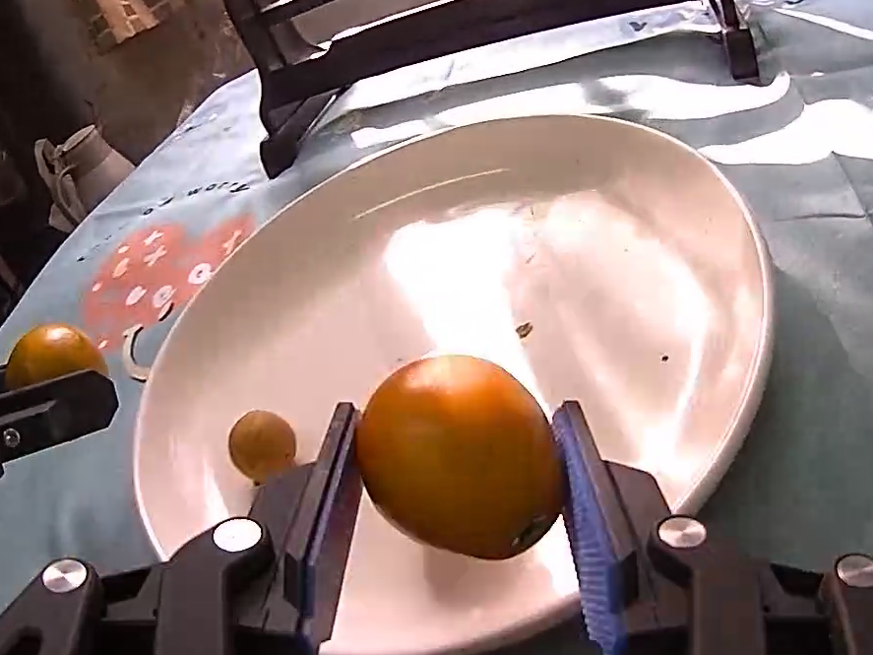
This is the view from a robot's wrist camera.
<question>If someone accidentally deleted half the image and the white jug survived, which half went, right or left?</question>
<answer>Right</answer>
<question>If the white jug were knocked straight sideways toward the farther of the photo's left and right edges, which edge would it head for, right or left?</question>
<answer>Right</answer>
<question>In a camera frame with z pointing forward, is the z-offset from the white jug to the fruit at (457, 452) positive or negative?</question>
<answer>Negative</answer>
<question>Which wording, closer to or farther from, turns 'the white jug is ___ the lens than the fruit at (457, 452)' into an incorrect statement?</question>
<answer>Closer to</answer>
